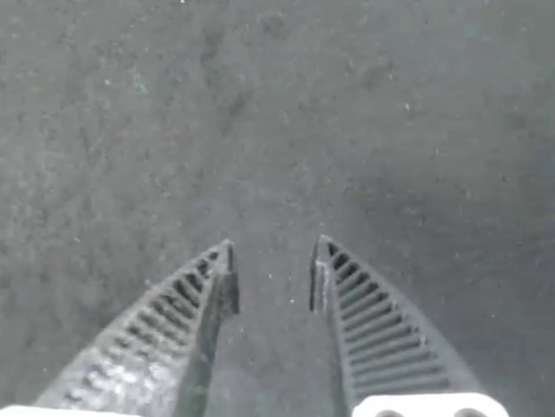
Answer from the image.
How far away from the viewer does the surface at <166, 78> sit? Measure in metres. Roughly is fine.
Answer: 0.21 metres
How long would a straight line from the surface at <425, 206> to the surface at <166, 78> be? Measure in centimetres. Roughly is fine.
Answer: 12 centimetres
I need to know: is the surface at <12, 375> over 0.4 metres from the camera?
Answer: No
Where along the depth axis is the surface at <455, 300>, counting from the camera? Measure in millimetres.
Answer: 170 millimetres
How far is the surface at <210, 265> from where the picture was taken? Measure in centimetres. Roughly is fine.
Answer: 12 centimetres
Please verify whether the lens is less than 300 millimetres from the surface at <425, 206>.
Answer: Yes
